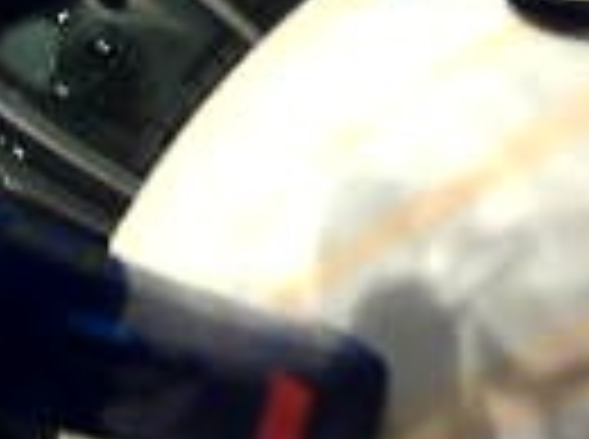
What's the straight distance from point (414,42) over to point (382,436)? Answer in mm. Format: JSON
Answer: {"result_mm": 204}
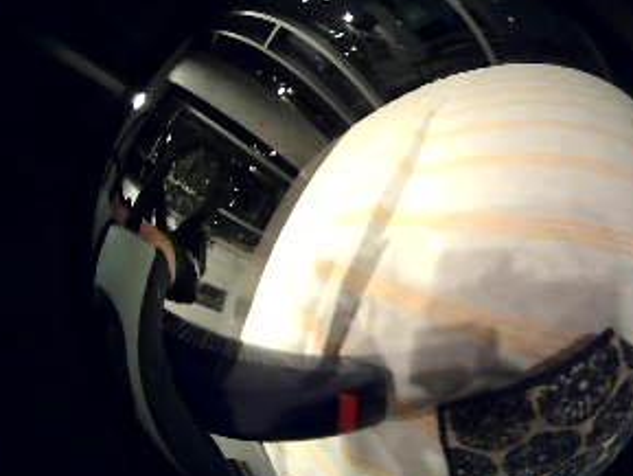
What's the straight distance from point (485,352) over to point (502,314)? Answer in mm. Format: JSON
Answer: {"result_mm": 31}
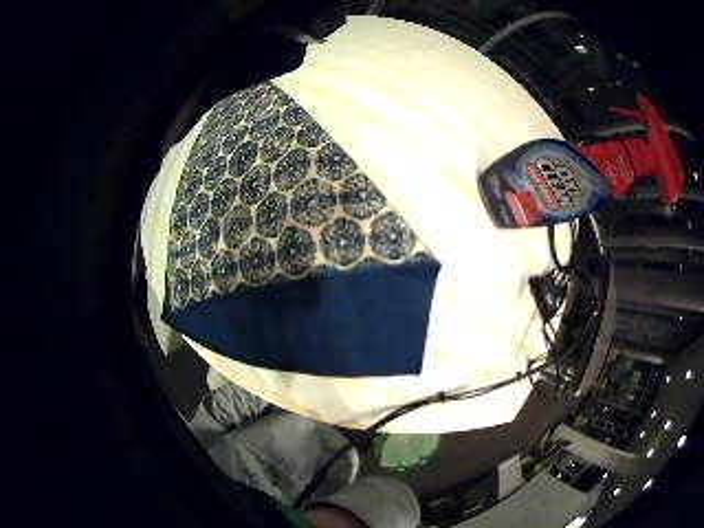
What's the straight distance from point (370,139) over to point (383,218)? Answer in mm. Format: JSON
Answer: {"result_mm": 96}
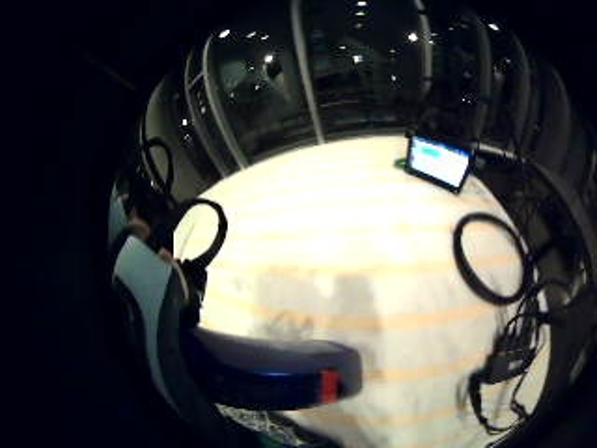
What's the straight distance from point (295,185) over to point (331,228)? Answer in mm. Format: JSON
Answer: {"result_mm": 169}
